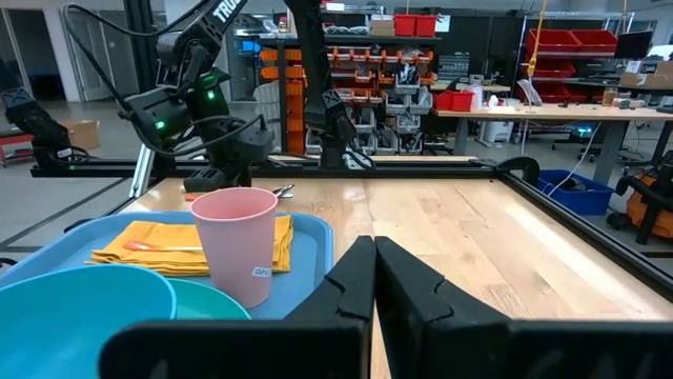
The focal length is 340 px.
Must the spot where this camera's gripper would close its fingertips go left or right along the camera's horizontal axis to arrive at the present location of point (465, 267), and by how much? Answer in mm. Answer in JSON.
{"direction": "right", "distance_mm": 141}

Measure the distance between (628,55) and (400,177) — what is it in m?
4.05

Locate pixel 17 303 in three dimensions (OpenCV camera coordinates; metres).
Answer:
(-0.222, 0.078, 0.233)

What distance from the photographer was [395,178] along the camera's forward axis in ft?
2.28

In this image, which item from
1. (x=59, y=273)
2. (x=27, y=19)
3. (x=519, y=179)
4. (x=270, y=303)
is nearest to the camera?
(x=59, y=273)

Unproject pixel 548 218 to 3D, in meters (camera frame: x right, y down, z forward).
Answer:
(0.331, 0.043, 0.531)

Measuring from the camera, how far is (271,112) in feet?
8.11

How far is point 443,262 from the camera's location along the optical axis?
0.42 meters

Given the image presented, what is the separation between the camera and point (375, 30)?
6.434 feet

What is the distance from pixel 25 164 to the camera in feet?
10.47

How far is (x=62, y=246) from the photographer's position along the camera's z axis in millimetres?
402

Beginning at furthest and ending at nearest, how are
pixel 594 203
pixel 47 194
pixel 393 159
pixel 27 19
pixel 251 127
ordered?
pixel 27 19
pixel 47 194
pixel 594 203
pixel 393 159
pixel 251 127

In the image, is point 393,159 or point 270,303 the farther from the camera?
point 393,159

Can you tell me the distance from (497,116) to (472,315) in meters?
2.23

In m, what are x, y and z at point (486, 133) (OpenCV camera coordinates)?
(1.567, -0.614, 3.580)

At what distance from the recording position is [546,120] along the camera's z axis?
2104 mm

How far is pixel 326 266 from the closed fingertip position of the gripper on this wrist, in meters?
0.27

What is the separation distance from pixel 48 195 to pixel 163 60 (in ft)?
9.38

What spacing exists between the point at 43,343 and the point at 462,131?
245.9cm

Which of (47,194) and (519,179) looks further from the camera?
(47,194)

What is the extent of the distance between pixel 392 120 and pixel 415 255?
180.4cm

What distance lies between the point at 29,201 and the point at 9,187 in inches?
17.27

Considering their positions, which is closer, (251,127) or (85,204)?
(251,127)

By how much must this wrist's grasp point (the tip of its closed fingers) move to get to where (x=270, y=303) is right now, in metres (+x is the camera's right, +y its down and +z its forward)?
(-0.079, 0.095, 0.234)

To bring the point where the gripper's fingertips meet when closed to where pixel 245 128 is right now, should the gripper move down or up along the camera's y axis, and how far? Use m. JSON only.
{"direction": "up", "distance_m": 0.107}

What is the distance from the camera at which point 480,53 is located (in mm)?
3477

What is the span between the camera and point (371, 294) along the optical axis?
0.07m
